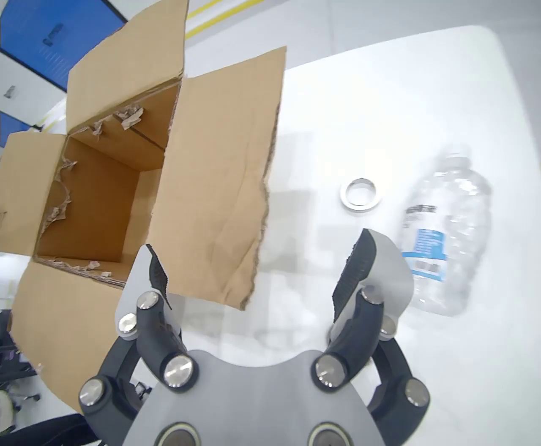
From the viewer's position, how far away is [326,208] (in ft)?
0.949

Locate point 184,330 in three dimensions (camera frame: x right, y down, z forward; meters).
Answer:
(-0.139, 0.177, 0.355)

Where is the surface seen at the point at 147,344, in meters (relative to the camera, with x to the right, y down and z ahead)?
(-0.039, 0.038, 0.068)

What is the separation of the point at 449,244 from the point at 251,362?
28.4 centimetres

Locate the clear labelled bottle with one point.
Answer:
[447,236]

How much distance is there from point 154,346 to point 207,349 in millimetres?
313

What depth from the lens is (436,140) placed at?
0.245 metres

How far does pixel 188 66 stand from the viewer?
5.145 feet

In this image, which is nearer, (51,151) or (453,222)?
(453,222)

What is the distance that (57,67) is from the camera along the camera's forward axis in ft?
6.203

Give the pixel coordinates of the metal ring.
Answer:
[359,197]

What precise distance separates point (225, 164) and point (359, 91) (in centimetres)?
26.5

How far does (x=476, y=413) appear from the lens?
0.599ft

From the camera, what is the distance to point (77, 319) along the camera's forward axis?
0.212 m

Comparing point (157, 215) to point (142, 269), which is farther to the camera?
point (157, 215)

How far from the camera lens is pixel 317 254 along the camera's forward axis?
0.285 meters

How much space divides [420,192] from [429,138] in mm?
102

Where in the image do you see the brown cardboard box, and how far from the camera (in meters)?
[220,169], 0.179 meters

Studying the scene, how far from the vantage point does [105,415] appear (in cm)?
6.1

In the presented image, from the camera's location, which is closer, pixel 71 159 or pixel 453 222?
pixel 453 222
